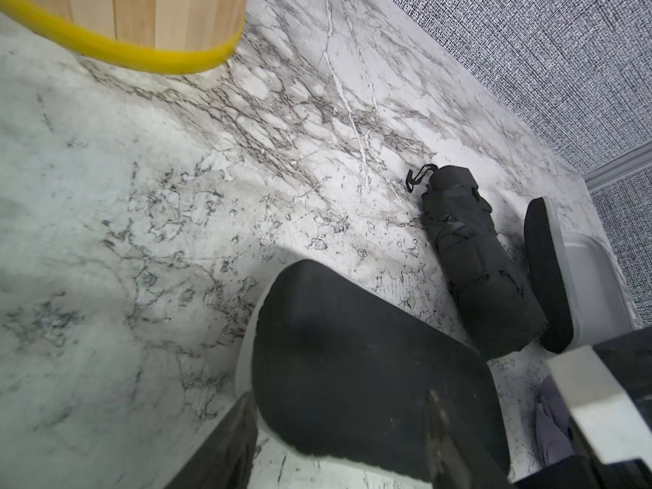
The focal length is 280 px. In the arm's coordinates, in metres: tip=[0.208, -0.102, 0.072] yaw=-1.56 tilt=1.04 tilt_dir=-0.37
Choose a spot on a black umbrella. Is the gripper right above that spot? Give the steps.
Black umbrella: at (476, 267)
Where the gripper would land: (309, 402)
Offset right in the picture: about 0.155 m
Offset up in the picture: about 0.089 m
Picture right, in the arm's axes = (cos(yaw), sin(yaw)) = (cos(-1.56), sin(-1.56)) = (0.011, -1.000)
Picture up, in the arm's axes = (-sin(yaw), cos(yaw)) = (1.000, 0.011)
Move = offset right * picture right + offset up * picture up = 0.155 * (0.011, -1.000) + 0.089 * (1.000, 0.011) = (0.091, -0.154) m
Goal = tip + move = (0.208, -0.102) + (0.091, -0.154) = (0.299, -0.256) m
Distance to move = sqrt(0.091^2 + (-0.154)^2) = 0.179 m
Lined up (within 0.02 m)? 0.179 >= 0.02, so no
